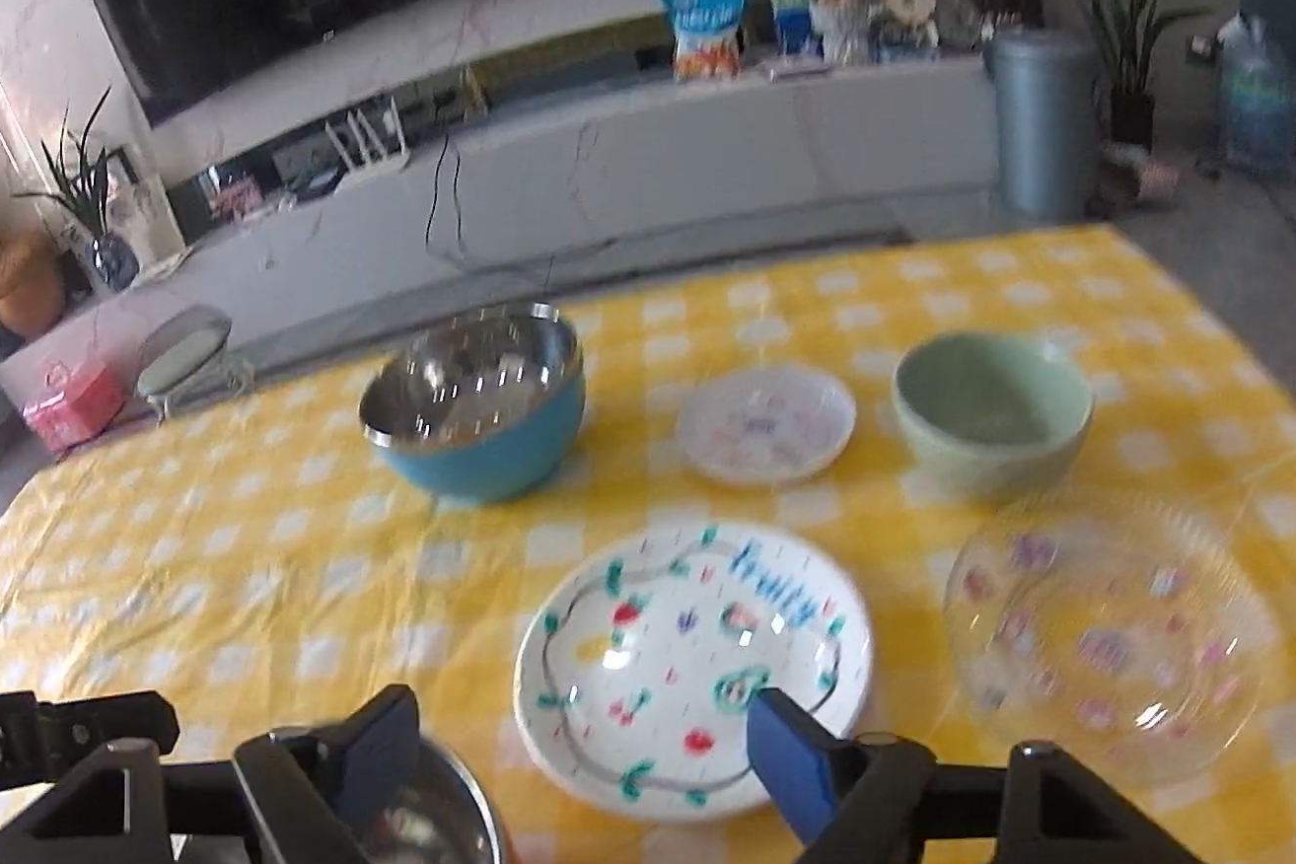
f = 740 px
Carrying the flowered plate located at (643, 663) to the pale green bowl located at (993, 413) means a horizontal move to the right in the frame.
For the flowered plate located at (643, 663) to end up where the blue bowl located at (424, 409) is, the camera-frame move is 11.7 cm left, 12.4 cm up and 11.6 cm forward.
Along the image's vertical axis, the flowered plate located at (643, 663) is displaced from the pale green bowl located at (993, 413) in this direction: down.
